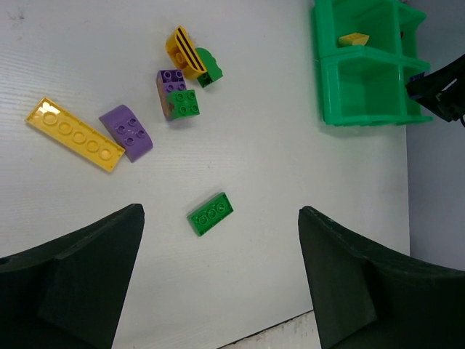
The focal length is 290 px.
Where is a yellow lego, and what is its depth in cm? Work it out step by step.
Location: (49, 118)
Edge pixels: (67, 146), (83, 123)
Size in pixels = √((83 − 67)² + (146 − 123)²) = 28 px
Actual size ≈ 3.0 cm
Distance = focal length × actual size / size in pixels = 290 × 3.0 / 28 = 31.1 cm
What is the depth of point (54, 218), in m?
0.295
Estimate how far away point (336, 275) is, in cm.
9.5
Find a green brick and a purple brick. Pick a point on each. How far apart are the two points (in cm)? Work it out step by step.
Green brick: pixel (205, 217), depth ≈ 38.3 cm
Purple brick: pixel (120, 121), depth ≈ 31.7 cm
Gap across the image ≈ 14.7 cm
Depth gap = 38.3 − 31.7 = 6.6 cm
Straight-line distance = √(gap across the image² + depth gap²) = √(14.7² + 6.6²) = 16.1 cm
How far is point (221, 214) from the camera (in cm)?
39.9
